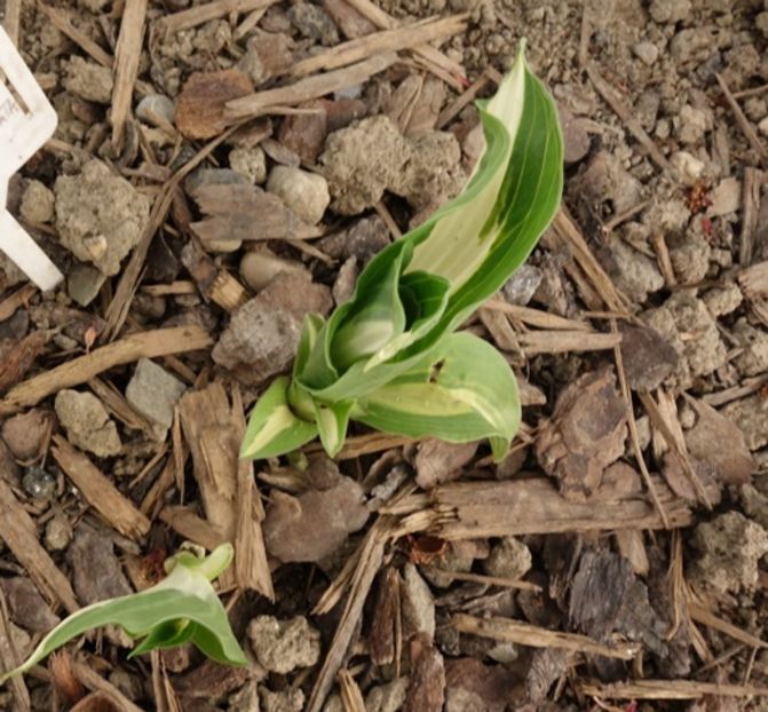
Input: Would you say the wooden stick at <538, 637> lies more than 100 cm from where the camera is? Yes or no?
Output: no
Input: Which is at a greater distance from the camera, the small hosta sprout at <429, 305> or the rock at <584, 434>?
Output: the rock
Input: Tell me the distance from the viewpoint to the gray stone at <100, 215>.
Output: around 42.2 cm
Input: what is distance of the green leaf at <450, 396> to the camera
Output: around 41.7 cm
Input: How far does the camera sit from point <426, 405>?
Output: around 42.0 cm
